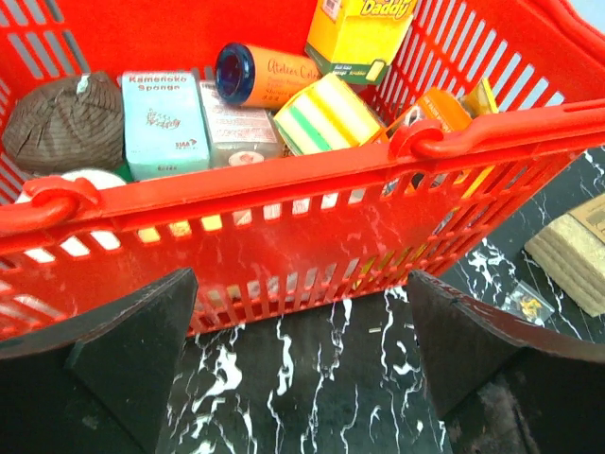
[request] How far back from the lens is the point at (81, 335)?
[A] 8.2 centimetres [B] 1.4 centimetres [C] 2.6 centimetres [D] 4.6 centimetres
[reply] [A] 8.2 centimetres
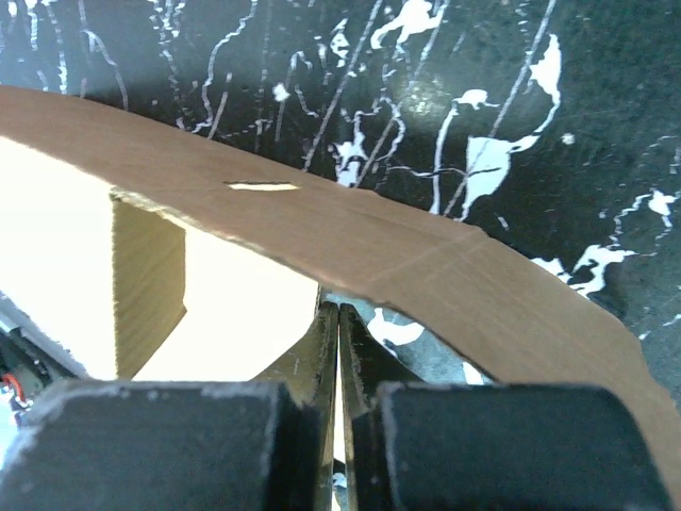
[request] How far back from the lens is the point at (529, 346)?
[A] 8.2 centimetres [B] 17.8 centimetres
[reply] [A] 8.2 centimetres
